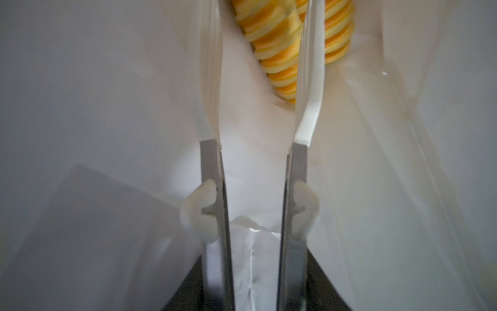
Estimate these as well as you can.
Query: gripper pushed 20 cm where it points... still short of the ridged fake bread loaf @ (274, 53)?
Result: no
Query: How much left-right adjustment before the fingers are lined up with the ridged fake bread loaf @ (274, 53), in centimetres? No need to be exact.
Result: right: 3 cm
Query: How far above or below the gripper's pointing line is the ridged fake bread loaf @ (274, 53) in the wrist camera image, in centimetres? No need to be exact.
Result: up: 9 cm
